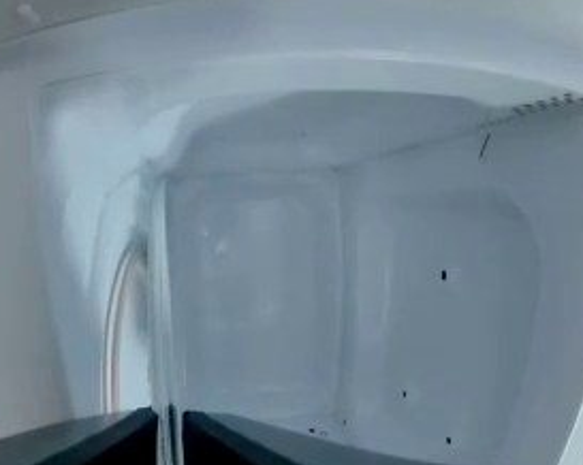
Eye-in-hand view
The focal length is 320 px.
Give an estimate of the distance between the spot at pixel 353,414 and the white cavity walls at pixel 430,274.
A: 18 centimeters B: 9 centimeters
A

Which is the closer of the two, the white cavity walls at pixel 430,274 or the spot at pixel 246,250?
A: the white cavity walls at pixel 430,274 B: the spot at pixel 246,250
A

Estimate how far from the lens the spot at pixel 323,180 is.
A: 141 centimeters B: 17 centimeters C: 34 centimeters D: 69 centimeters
C

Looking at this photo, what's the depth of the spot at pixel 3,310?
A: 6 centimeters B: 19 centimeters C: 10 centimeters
A

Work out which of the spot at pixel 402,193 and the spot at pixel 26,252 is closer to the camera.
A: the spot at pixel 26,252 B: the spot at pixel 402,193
A

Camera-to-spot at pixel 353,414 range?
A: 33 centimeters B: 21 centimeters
A

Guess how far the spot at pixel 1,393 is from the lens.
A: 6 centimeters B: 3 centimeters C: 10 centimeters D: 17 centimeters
A

